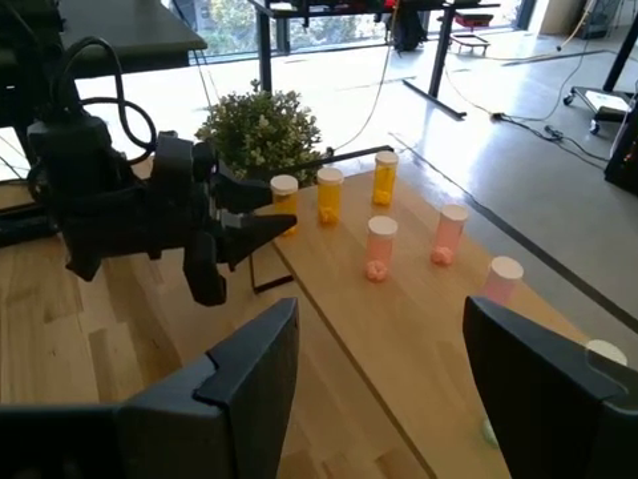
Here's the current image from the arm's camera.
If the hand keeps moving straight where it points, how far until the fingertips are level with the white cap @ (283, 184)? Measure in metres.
roughly 0.343 metres
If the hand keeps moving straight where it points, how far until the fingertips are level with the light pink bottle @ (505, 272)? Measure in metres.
roughly 0.223 metres
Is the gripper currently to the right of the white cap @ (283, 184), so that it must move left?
yep
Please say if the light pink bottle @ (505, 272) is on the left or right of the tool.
right
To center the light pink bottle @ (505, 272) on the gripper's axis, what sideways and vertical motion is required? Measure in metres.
right: 0.118 metres, down: 0.092 metres
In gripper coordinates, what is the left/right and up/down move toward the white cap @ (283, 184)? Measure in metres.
left: 0.077 metres, down: 0.047 metres
